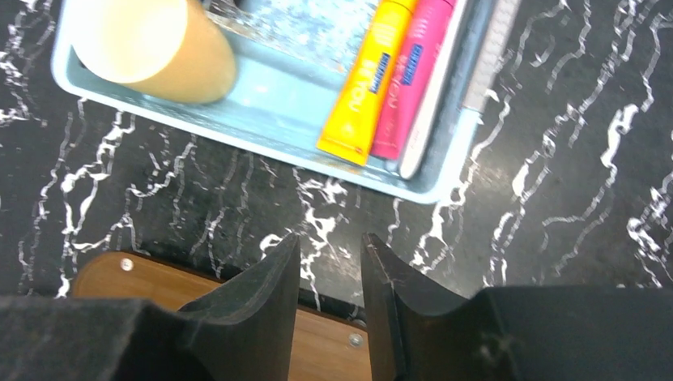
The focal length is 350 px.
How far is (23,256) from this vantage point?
36.0cm

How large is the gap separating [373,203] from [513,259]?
13.0 centimetres

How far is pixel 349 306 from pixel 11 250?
1.170 ft

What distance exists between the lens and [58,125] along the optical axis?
346 millimetres

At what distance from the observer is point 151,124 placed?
0.334m

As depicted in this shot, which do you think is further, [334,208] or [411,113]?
[334,208]

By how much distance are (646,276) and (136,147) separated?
46.9 cm

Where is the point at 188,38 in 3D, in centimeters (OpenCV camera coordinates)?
(-9.4, -9.6, 22.1)

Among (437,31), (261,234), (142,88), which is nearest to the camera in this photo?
(142,88)

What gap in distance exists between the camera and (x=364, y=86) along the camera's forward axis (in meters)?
0.283

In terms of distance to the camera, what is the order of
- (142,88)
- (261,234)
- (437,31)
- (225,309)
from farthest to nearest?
(261,234), (437,31), (142,88), (225,309)

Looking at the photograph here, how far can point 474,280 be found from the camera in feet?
1.010

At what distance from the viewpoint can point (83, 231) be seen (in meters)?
0.350

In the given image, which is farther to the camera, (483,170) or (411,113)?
(483,170)

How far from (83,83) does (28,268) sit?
9.14 inches

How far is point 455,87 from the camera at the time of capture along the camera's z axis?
0.264m

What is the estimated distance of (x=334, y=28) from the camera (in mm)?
307

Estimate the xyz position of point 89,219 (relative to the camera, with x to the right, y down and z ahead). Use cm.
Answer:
(-24.8, 2.9, 34.8)

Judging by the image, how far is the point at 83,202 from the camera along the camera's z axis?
348 mm

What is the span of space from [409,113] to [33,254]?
0.401m

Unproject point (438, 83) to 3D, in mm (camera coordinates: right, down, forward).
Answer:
(81, -85, 278)

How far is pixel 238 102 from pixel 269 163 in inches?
2.45

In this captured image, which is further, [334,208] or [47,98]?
[47,98]
